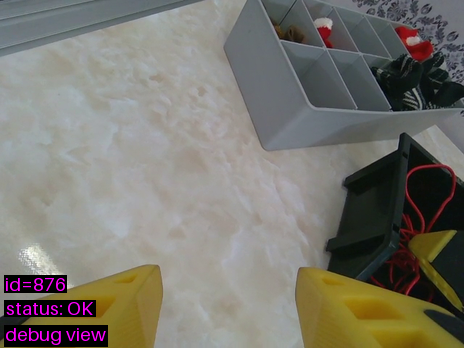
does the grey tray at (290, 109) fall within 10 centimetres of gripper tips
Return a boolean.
False
